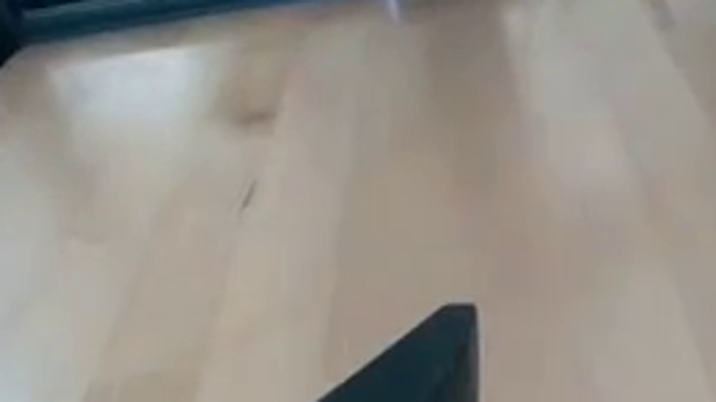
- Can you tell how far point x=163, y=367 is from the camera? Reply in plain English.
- Point x=163, y=367 is at a depth of 39 cm.
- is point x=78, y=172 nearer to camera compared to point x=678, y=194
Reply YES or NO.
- NO
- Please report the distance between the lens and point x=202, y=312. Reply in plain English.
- The distance from the camera to point x=202, y=312 is 41 cm.
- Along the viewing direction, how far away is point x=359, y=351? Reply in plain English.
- Along the camera's viewing axis, point x=359, y=351 is 36 cm out.
